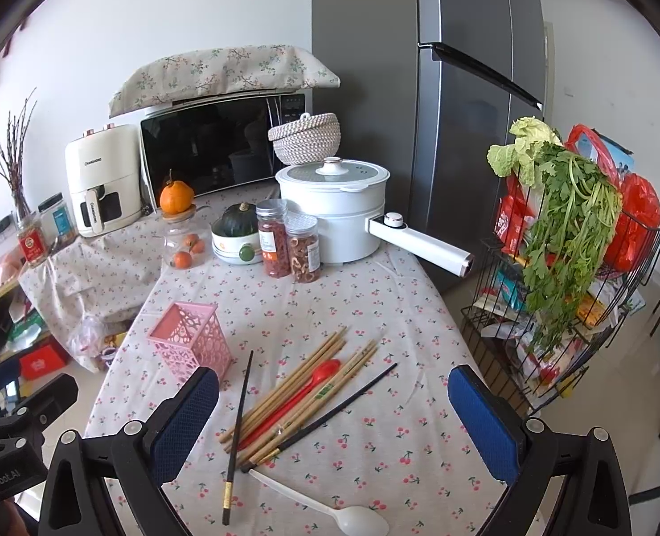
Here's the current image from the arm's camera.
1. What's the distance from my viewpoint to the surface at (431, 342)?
about 39.3 cm
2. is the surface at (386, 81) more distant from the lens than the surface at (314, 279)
yes
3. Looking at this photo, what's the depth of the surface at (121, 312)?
about 62.4 cm
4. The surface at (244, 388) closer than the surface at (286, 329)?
yes
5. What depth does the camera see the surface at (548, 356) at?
about 34.2 cm
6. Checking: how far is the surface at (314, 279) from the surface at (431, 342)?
about 25.1 cm
